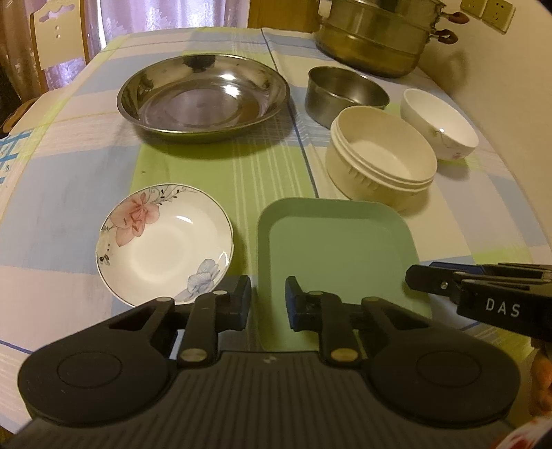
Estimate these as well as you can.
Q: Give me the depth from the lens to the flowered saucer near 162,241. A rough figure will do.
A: Roughly 19 cm.
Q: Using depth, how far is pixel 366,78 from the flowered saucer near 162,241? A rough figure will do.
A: Roughly 35 cm.
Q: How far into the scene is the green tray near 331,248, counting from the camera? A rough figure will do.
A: Roughly 20 cm.
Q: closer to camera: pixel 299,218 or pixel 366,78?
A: Pixel 299,218.
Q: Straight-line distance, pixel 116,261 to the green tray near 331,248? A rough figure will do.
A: Roughly 17 cm.
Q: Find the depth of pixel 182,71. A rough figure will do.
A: Roughly 32 cm.
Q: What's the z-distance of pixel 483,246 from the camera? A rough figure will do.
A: Roughly 24 cm.
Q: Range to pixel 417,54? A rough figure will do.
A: Roughly 40 cm.
